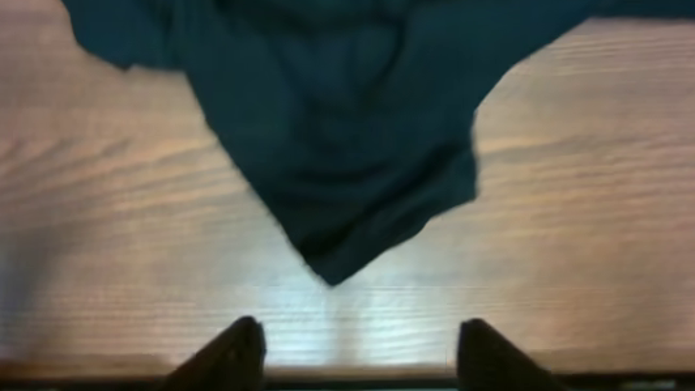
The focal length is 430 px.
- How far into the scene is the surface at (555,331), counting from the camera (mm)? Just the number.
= 356
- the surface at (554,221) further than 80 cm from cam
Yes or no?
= No
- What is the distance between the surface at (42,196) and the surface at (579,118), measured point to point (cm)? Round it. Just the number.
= 42
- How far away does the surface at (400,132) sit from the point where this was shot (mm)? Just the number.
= 317
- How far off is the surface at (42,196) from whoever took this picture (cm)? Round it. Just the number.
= 33
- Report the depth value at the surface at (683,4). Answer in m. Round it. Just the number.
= 0.29
